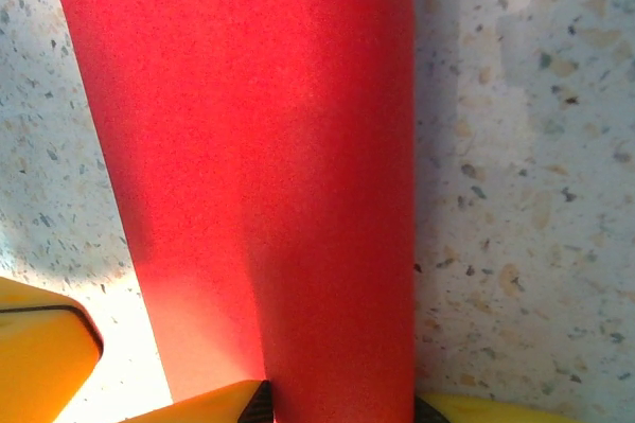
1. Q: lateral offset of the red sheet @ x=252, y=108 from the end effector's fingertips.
Left 1.4 centimeters.
